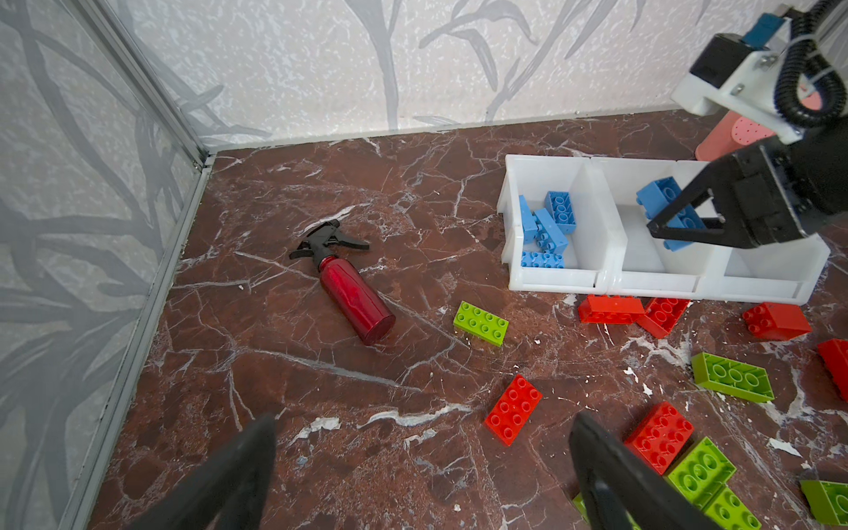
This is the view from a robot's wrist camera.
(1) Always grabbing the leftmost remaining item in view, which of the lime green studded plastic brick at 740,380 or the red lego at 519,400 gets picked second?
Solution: The lime green studded plastic brick.
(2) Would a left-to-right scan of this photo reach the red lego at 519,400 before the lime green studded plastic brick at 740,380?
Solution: Yes.
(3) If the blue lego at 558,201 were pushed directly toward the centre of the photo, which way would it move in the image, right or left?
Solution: Left.
